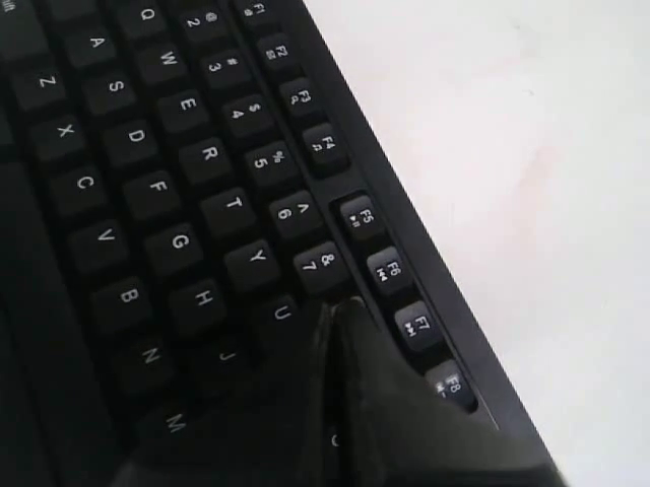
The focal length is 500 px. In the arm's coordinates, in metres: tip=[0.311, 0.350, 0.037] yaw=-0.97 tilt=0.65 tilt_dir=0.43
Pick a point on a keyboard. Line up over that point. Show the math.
Keyboard: at (215, 188)
Going straight down, the gripper lands at: (314, 364)
Error right in the image: about -0.032 m
Error up in the image: about 0.054 m
Image right, in the arm's axes = (cos(yaw), sin(yaw)) = (cos(-0.97), sin(-0.97)) = (0.565, -0.825)
Image up, in the arm's axes = (-sin(yaw), cos(yaw)) = (0.825, 0.565)
Move = error right * image right + error up * image up = -0.032 * (0.565, -0.825) + 0.054 * (0.825, 0.565) = (0.026, 0.057) m
Goal = tip + move = (0.311, 0.350) + (0.026, 0.057) = (0.337, 0.407) m
Length of the move = sqrt(0.026^2 + 0.057^2) = 0.063 m
Lined up already (within 0.02 m)? 0.063 >= 0.02, so no
